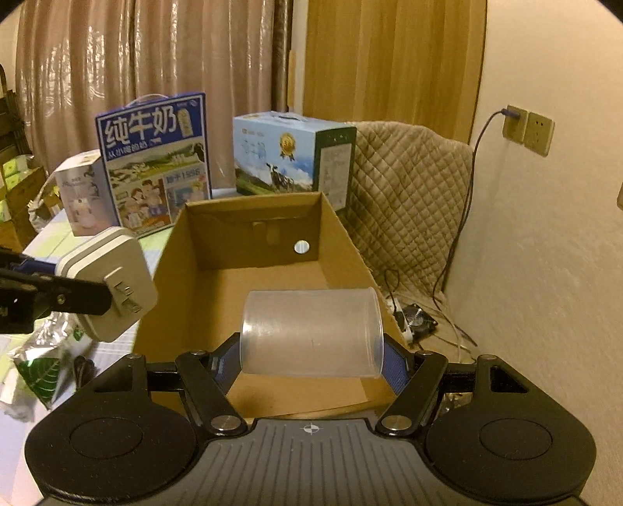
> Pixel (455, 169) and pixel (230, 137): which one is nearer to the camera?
Pixel (455, 169)
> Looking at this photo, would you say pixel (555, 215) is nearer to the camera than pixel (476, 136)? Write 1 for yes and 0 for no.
1
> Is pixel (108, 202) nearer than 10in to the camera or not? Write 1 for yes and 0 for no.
0
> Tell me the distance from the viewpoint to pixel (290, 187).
22.7in
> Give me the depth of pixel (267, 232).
17.7in
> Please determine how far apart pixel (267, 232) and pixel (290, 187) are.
6.7in
